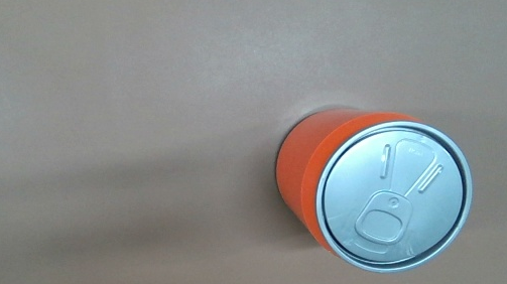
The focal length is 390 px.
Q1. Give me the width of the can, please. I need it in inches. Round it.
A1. 6

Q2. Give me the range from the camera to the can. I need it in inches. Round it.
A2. 16

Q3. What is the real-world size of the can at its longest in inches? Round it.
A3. 10

